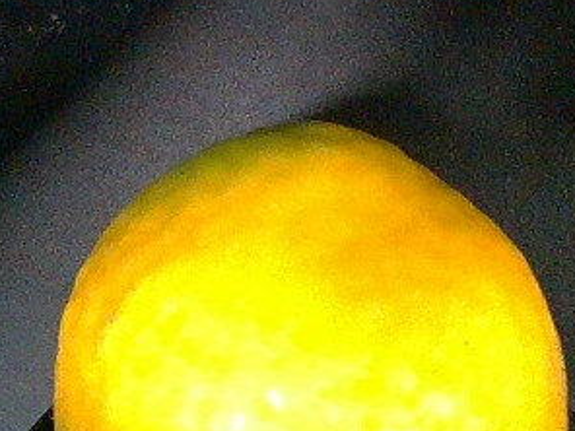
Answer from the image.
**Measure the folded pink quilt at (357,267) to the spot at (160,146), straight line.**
I can't find the folded pink quilt in this picture.

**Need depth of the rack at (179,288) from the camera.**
The camera can't see the rack from here.

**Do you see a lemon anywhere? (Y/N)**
Y

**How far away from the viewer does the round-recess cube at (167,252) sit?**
The camera can't see the round-recess cube from here.

